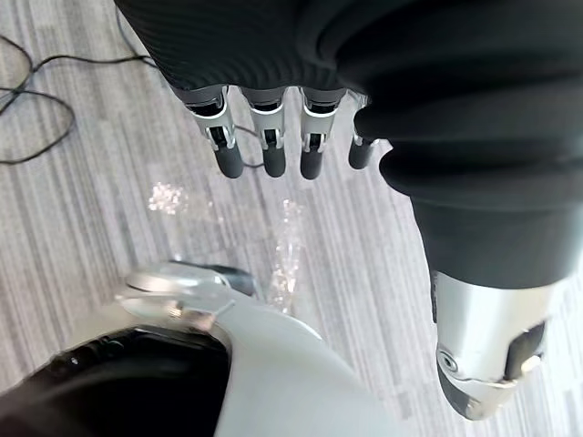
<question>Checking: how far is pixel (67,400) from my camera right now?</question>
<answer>120 mm.</answer>
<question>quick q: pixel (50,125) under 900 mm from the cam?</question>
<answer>Yes.</answer>
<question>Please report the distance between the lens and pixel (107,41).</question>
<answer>527 mm.</answer>
